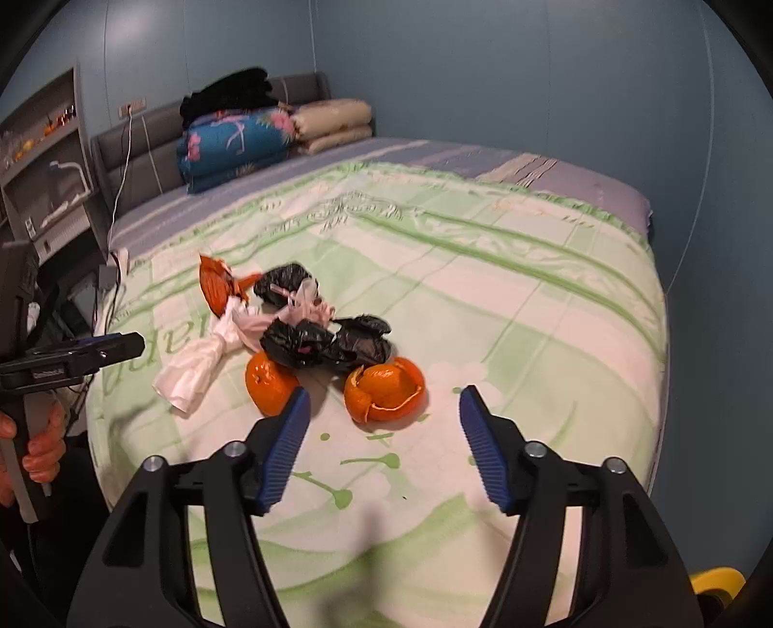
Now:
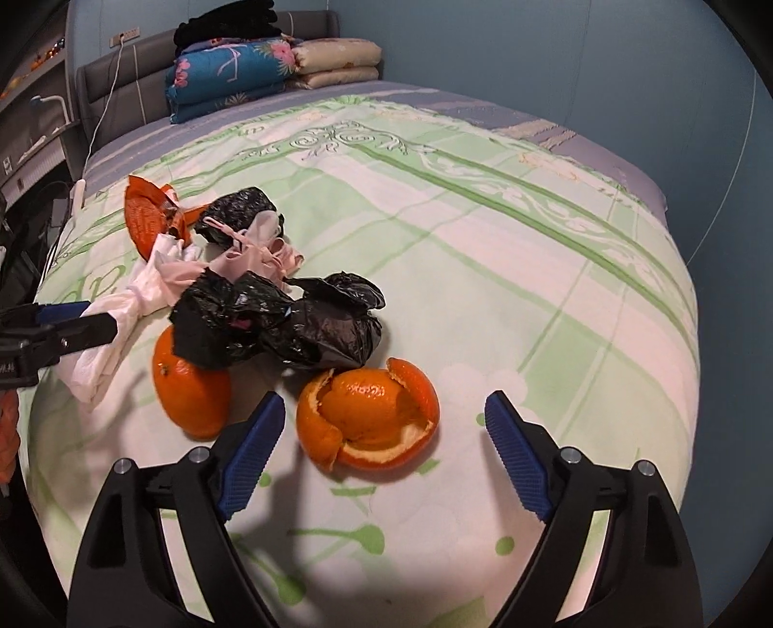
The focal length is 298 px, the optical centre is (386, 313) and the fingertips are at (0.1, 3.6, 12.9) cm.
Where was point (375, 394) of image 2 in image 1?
[387, 375]
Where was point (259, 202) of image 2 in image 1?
[300, 272]
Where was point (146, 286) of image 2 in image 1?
[227, 333]
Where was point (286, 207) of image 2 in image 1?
[316, 273]
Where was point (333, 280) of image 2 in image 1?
[358, 319]
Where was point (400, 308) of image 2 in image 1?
[402, 334]
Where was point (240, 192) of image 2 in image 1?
[286, 266]
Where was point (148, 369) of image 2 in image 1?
[235, 387]
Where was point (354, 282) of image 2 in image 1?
[371, 319]
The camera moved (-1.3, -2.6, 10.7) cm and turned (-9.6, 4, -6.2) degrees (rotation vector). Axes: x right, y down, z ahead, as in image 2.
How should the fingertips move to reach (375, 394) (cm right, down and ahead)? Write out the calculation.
Same point in image 1: (387, 375)
Lens distortion: small
Corrected for the turn = (387, 375) rotated by (9.6, -4, 6.2) degrees = (362, 323)
Shift in y = 323 - 394 = -71 px
Pixels from centre = 323 - 313 = 10 px
Depth = (focal length × move down - pixels from centre × move ahead) / shift = (298 × (-2.6) - 10 × 10.7) / (-71) = (-774.8 - 107) / (-71) = -881.8 / (-71) = 12.4 cm
Right of the camera = (x - centre x) × depth / focal length = (375 - 386) × 12.4 / 298 = -0.5 cm
Down from the camera = (y - centre y) × depth / focal length = (394 - 313) × 12.4 / 298 = 3.4 cm
From the fingertips = (right, down, depth) - fingertips = (-0.5, 3.4, 12.4) - (0.1, 3.6, 12.9) = (-0.6, -0.2, -0.5) cm
Between the fingers? yes
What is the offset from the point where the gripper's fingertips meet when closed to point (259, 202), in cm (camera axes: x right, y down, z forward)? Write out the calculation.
Same point in image 1: (300, 272)
Lens distortion: too large to triangulate
Estimated depth ≈ 20.8 cm
Right of the camera ≈ -10.0 cm
Down from the camera ≈ -8.8 cm
From the fingertips = (right, down, depth) - fingertips = (-10.0, -8.8, 20.8) - (0.1, 3.6, 12.9) = (-10.1, -12.4, 7.9) cm
Between the fingers? no
